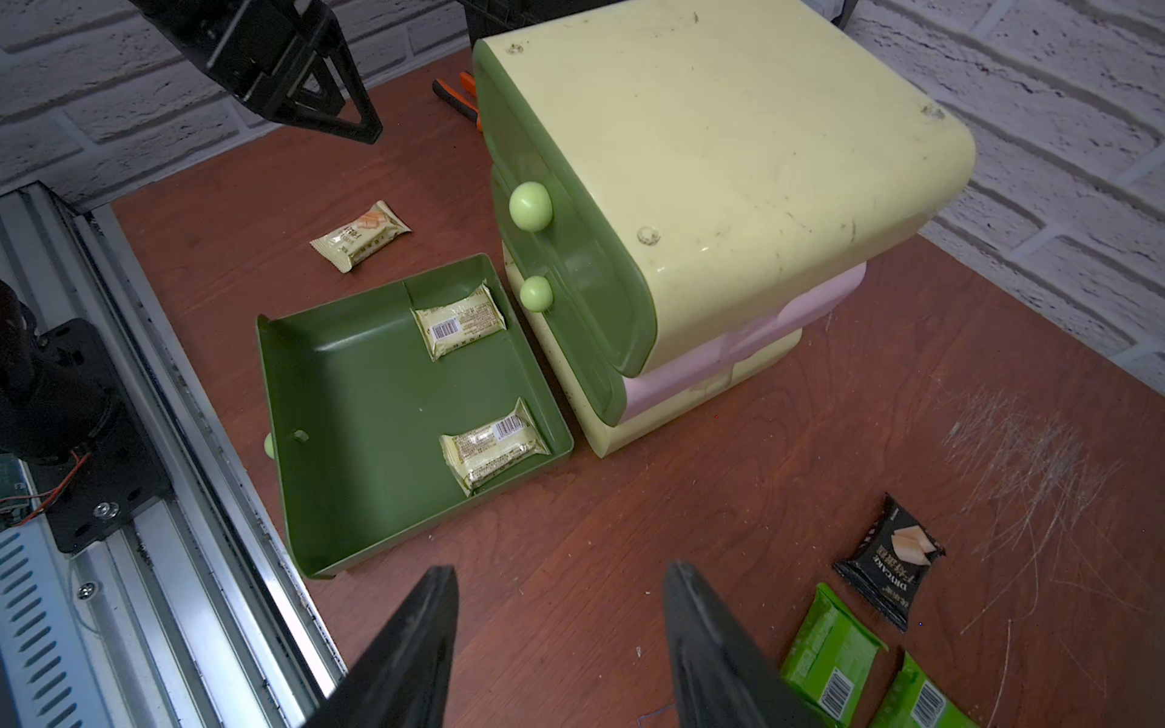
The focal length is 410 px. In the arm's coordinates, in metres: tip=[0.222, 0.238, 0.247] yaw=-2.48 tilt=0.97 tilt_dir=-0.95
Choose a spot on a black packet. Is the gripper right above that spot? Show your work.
Black packet: pixel (888, 580)
Where the gripper would land: (545, 596)
Error right in the picture: about 0.261 m
Error up in the picture: about 0.013 m
Picture right, in the arm's axes = (cos(yaw), sin(yaw)) = (cos(-2.48), sin(-2.48)) = (-0.789, -0.614)
Picture up, in the arm's axes = (-sin(yaw), cos(yaw)) = (0.614, -0.789)
Move = error right * picture right + error up * picture up = 0.261 * (-0.789, -0.614) + 0.013 * (0.614, -0.789) = (-0.198, -0.171) m
Target = tip + move = (0.222, 0.238) + (-0.198, -0.171) = (0.024, 0.067) m
Length of the move = sqrt((-0.198)^2 + (-0.171)^2) = 0.262 m
Lined up (within 0.02 m)? 0.262 >= 0.02, so no
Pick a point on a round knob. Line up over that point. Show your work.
Round knob: pixel (531, 210)
Where the gripper would land: (545, 596)
Error right in the picture: about -0.017 m
Error up in the picture: about 0.162 m
Picture right, in the arm's axes = (cos(yaw), sin(yaw)) = (cos(-2.48), sin(-2.48)) = (-0.789, -0.614)
Picture up, in the arm's axes = (-sin(yaw), cos(yaw)) = (0.614, -0.789)
Move = error right * picture right + error up * picture up = -0.017 * (-0.789, -0.614) + 0.162 * (0.614, -0.789) = (0.113, -0.117) m
Target = tip + move = (0.222, 0.238) + (0.113, -0.117) = (0.335, 0.121) m
Length of the move = sqrt(0.113^2 + (-0.117)^2) = 0.163 m
Already lined up (within 0.02 m)? 0.163 >= 0.02, so no
